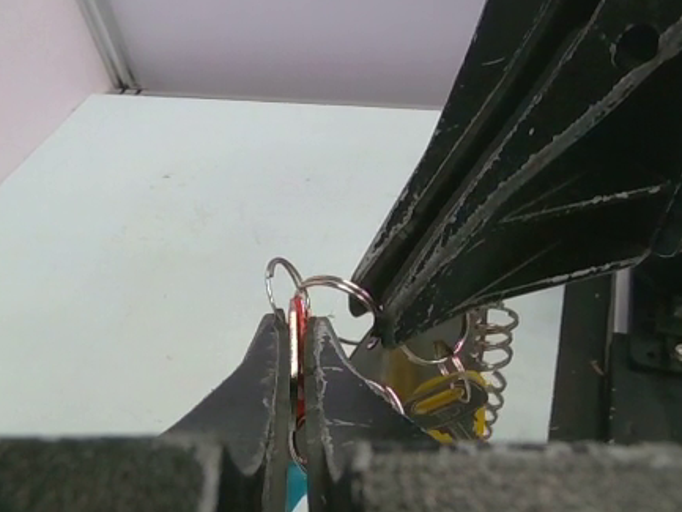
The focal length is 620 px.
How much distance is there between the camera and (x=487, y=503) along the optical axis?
0.03 meters

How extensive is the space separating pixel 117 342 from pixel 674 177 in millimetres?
524

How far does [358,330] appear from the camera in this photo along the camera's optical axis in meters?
0.55

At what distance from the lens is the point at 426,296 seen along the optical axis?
0.15 meters

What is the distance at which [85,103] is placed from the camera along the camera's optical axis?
3.031 ft

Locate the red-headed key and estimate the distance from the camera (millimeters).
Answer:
[301,312], 147 millimeters

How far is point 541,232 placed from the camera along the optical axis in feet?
0.55

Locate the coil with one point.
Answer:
(490, 347)

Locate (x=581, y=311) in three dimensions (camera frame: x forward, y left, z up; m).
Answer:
(0.538, -0.206, -0.047)

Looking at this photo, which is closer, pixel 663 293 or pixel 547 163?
pixel 547 163

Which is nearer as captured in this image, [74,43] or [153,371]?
[153,371]

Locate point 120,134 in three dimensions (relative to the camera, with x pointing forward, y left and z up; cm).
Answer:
(84.2, 30.8, 16.9)

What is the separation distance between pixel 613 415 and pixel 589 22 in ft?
1.29

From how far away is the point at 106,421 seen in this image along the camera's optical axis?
514 mm

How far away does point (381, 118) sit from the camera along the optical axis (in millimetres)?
782

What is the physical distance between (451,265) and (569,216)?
0.143 feet

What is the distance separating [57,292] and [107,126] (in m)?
0.32

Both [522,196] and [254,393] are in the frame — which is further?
[522,196]

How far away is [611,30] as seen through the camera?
12.8 cm
